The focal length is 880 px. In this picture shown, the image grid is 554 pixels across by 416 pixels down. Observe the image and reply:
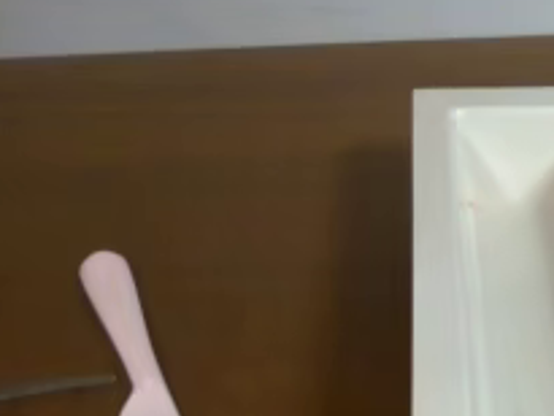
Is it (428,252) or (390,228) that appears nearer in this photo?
(428,252)

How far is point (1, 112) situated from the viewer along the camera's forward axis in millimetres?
571

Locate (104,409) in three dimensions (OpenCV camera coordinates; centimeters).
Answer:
(-6.6, 7.7, 33.6)

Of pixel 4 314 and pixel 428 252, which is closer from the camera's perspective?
pixel 428 252

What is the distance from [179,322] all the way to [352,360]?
7.8cm

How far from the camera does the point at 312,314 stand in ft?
1.22

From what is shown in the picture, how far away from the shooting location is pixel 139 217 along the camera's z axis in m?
0.45

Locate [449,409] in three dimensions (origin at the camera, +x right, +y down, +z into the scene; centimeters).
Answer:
(5.3, 6.1, 26.0)

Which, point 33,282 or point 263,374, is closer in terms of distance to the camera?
point 263,374

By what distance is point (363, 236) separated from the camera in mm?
416

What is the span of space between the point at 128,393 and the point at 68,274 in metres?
0.09

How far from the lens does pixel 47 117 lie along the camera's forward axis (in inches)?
21.95

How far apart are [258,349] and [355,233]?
90 millimetres

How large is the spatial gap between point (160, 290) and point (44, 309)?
51mm

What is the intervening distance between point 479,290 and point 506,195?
0.07m

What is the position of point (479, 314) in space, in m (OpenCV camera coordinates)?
(0.086, 0.045, 0.363)

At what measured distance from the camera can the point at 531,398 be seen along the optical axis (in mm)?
320

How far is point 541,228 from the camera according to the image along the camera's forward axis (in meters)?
0.41

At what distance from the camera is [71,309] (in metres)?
0.39

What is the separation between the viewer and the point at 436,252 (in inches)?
12.81

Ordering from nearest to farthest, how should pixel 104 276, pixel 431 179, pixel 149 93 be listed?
pixel 431 179 < pixel 104 276 < pixel 149 93

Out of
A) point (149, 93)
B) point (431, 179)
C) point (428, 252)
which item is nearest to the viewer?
point (428, 252)

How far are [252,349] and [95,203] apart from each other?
5.84 inches
